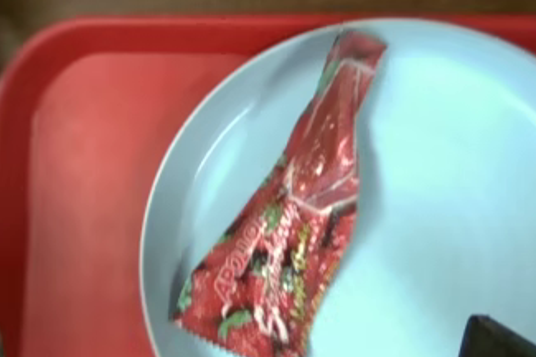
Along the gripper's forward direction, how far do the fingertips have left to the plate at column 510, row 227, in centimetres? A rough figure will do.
about 10 centimetres
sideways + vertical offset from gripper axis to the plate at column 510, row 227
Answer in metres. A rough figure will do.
right by 0.10 metres / down by 0.04 metres
